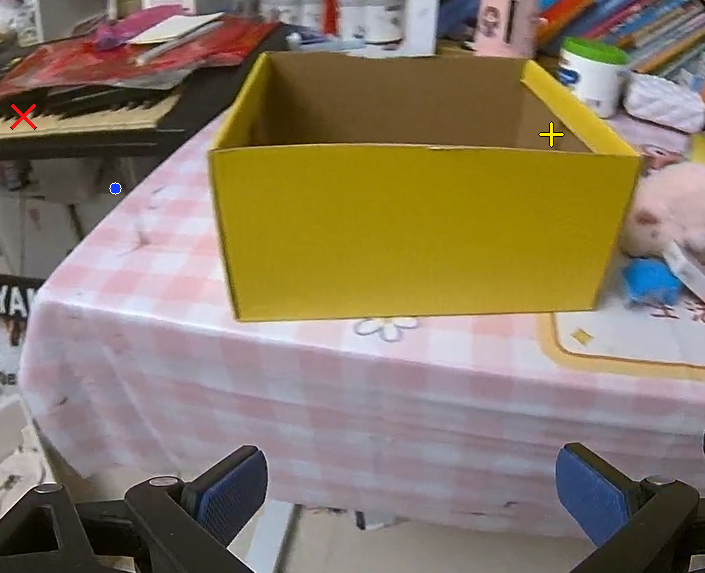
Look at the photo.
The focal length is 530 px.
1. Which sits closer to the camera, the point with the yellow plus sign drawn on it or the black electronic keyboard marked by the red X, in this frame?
point with the yellow plus sign drawn on it
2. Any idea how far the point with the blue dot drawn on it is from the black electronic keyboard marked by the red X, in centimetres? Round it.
44
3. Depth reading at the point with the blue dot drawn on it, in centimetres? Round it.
109
